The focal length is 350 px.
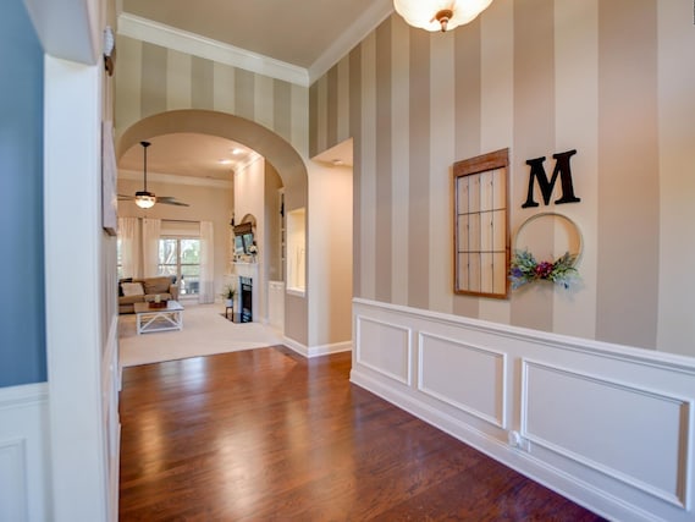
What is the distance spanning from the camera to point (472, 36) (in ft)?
8.06

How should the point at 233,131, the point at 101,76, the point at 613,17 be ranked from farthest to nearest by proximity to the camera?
the point at 233,131 > the point at 613,17 > the point at 101,76

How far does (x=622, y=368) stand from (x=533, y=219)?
91cm

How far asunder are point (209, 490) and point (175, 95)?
3645 millimetres

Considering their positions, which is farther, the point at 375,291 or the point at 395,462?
the point at 375,291

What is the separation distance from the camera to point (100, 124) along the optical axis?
54.8 inches

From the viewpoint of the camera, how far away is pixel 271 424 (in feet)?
9.19

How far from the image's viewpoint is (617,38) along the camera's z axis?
174cm

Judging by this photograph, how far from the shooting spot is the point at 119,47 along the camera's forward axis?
11.2 ft

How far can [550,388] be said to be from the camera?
2038 mm

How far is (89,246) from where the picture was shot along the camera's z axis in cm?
118

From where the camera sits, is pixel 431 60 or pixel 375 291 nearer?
pixel 431 60

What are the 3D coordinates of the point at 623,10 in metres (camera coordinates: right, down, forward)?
(1.38, -1.25, 1.72)

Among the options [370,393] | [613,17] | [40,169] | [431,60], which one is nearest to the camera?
[40,169]

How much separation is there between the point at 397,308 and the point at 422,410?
0.87 meters

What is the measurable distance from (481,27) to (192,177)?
8.78 m

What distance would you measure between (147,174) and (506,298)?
30.9 ft

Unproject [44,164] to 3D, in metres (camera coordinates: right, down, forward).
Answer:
(-0.98, -0.31, 1.13)

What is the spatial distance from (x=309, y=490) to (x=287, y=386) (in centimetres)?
159

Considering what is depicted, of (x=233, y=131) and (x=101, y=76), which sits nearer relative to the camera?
(x=101, y=76)

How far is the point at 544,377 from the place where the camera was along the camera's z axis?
2067 millimetres

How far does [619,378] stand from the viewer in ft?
5.74

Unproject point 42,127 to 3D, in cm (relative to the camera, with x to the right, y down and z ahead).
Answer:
(-105, -46, 120)
